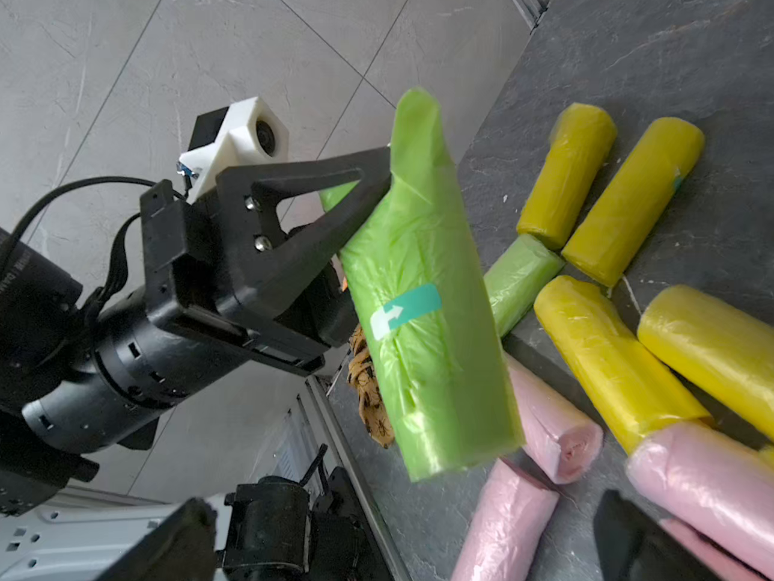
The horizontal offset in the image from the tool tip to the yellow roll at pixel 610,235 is 6.3 inches right.
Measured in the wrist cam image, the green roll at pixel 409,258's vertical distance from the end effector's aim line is 1.2 inches up.
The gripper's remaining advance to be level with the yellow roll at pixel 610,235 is 10.1 inches.
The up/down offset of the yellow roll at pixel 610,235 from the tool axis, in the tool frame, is 1.1 inches down.
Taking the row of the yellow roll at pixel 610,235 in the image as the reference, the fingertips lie below it.
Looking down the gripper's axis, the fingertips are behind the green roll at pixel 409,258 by 2.8 inches.
